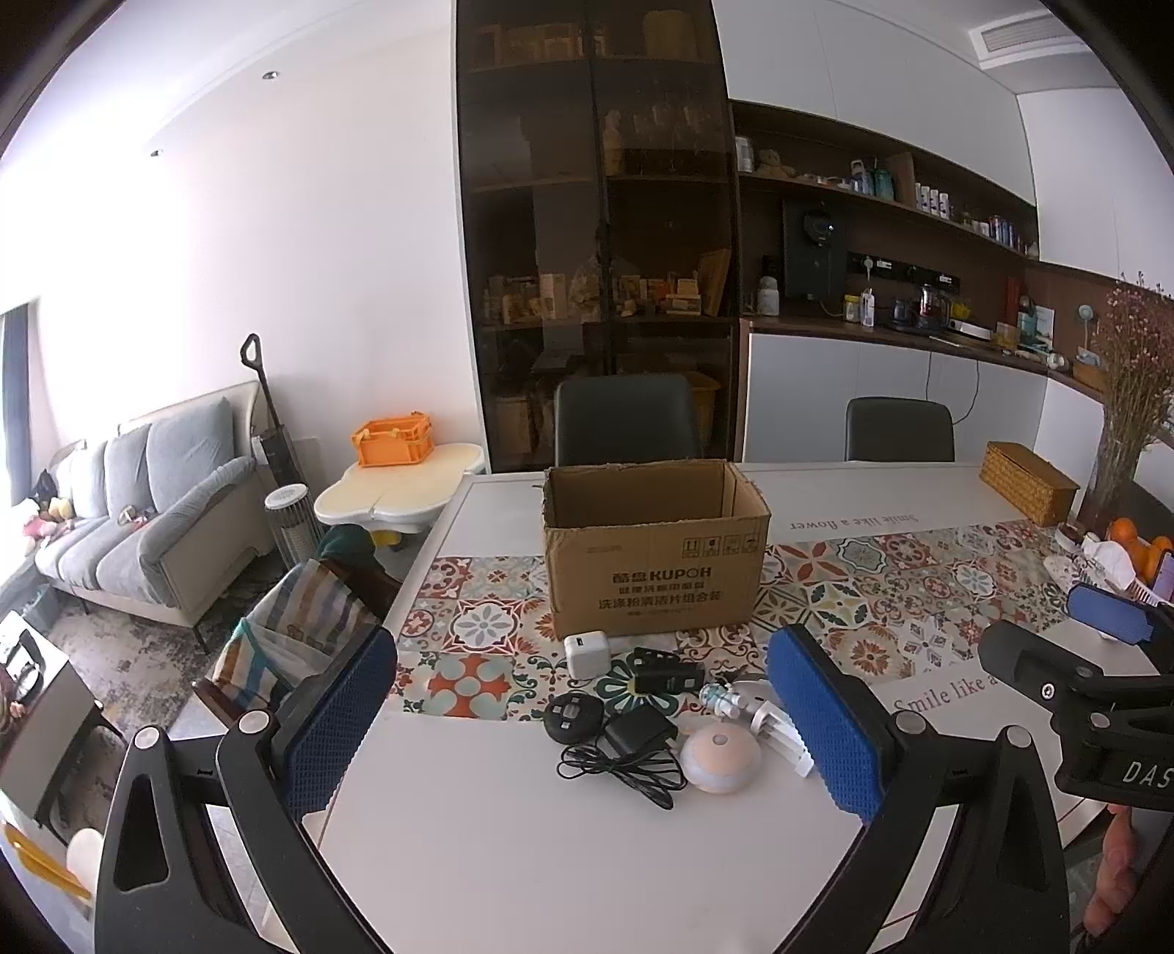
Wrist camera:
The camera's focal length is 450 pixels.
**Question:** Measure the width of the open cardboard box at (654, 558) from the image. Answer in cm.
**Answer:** About 23.1 centimetres.

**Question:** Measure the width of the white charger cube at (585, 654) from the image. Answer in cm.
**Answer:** About 4.6 centimetres.

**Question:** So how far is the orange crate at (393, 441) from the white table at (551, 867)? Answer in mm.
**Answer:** About 1618 millimetres.

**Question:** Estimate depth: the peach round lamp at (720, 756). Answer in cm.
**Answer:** About 32.4 centimetres.

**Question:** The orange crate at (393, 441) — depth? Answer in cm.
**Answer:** About 163.2 centimetres.

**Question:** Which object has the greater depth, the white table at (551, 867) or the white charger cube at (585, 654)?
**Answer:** The white charger cube.

